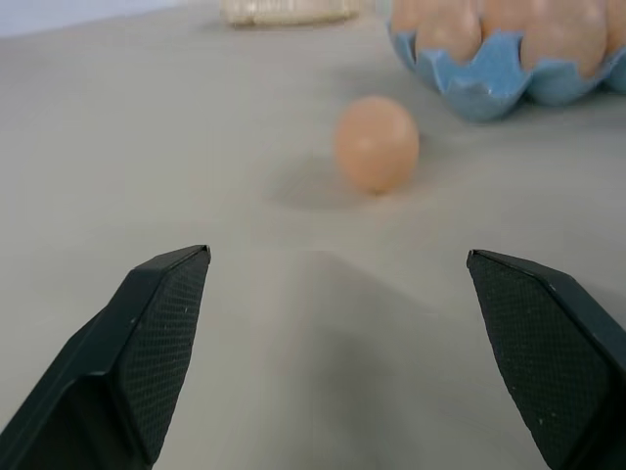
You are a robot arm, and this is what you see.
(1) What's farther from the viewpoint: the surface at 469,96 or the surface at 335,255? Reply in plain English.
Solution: Of the surface at 469,96 and the surface at 335,255, the more distant from the viewpoint is the surface at 469,96.
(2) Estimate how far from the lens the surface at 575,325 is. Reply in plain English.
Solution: Relative to the camera, the surface at 575,325 sits at a depth of 64 millimeters.
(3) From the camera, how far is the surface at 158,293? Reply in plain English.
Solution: Looking through the camera, the surface at 158,293 is about 70 millimeters away.
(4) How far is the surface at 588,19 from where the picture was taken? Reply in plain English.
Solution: The range from the camera to the surface at 588,19 is 217 millimeters.
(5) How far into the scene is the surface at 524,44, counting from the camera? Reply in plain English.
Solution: From where the picture was taken, the surface at 524,44 is about 222 millimeters away.
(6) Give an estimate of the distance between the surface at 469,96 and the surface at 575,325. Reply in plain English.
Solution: The segment joining the surface at 469,96 and the surface at 575,325 has a length of 188 millimeters.
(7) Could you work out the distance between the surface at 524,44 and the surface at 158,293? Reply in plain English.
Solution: The actual distance between the surface at 524,44 and the surface at 158,293 is close to 247 millimeters.
